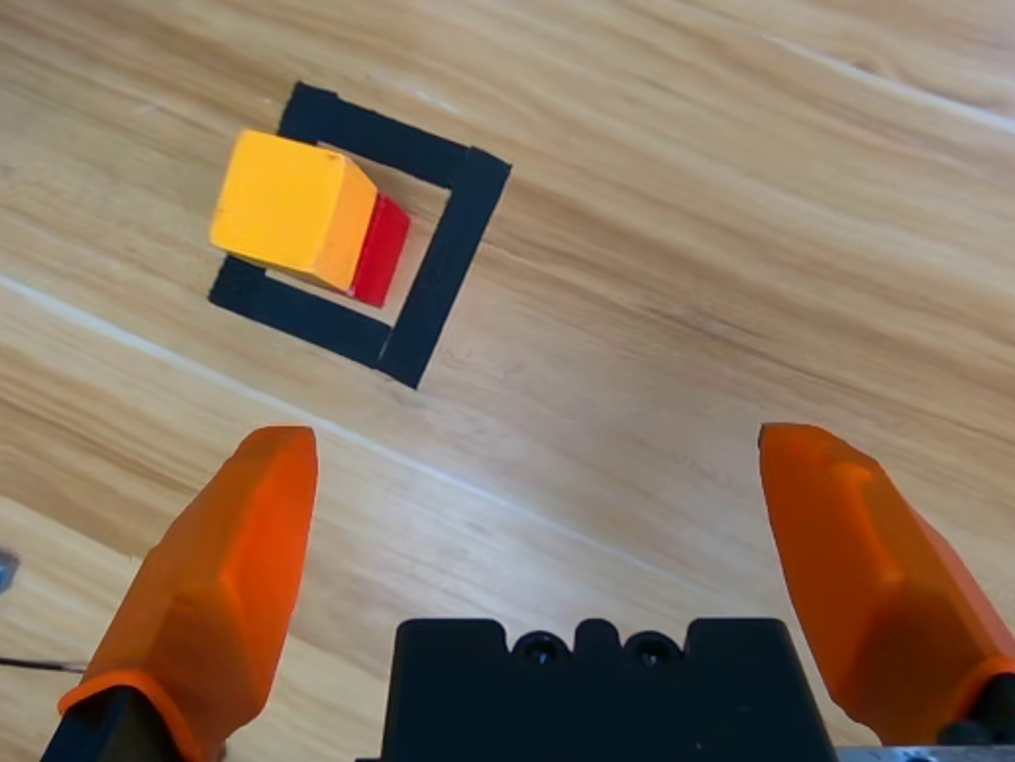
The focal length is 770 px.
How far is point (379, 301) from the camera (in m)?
0.32
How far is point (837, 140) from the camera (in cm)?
30.8
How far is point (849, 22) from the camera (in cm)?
30.7
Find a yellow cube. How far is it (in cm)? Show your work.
Pixel: (297, 201)
Edge pixels: (225, 183), (367, 230)
Span in pixels = √((367 - 225)² + (230 - 183)²) = 150 px
True span ≈ 4.9 cm
Distance = focal length · true span / span in pixels = 770 · 4.9 / 150 = 25.2 cm
